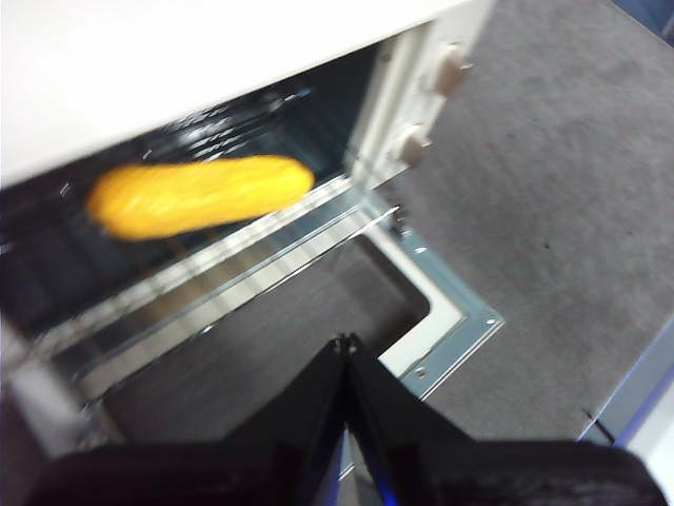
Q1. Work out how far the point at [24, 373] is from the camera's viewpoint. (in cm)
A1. 27cm

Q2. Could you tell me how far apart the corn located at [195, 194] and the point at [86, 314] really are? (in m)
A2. 0.11m

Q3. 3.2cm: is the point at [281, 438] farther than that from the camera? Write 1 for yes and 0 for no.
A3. 1

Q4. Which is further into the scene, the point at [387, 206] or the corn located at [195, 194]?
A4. the point at [387, 206]

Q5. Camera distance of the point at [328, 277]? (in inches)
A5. 16in

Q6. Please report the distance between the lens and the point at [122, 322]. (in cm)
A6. 31cm

